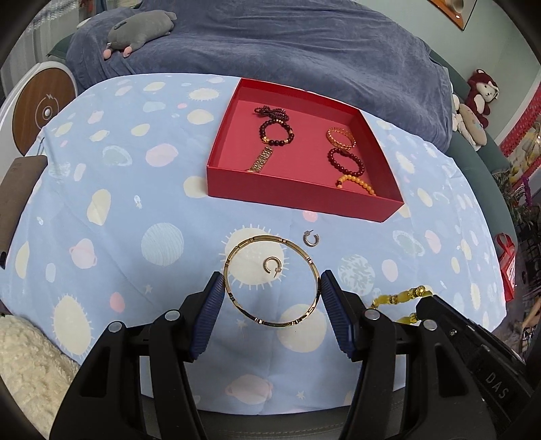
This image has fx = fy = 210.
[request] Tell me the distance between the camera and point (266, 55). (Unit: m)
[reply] 0.690 m
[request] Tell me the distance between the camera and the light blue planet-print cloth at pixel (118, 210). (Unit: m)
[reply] 0.192 m
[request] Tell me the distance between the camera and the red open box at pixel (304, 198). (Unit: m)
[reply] 0.228 m
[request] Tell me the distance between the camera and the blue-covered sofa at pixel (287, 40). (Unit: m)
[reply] 0.820 m
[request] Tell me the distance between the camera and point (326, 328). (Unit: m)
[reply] 0.182 m
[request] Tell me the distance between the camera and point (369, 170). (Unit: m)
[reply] 0.311 m
